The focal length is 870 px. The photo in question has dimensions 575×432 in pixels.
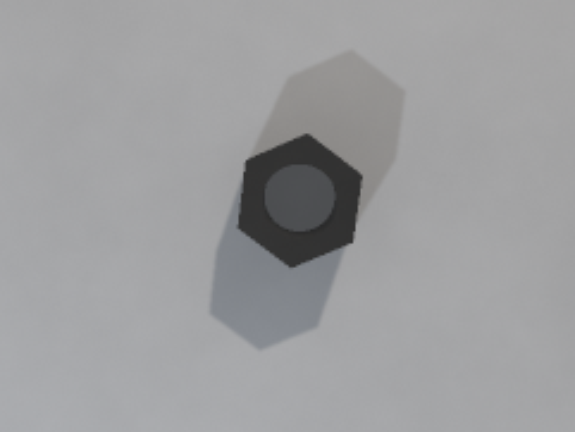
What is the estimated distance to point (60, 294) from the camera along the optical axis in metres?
0.31

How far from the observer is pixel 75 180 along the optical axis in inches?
12.07

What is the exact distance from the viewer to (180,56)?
0.30 meters

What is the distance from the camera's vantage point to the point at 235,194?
1.005 feet

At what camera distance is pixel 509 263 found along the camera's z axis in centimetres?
30.8

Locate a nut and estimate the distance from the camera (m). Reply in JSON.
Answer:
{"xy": [299, 239], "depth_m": 0.287}

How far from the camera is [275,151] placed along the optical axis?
28.4cm

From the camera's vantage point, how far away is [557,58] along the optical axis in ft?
0.98

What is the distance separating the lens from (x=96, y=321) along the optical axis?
31.2 centimetres
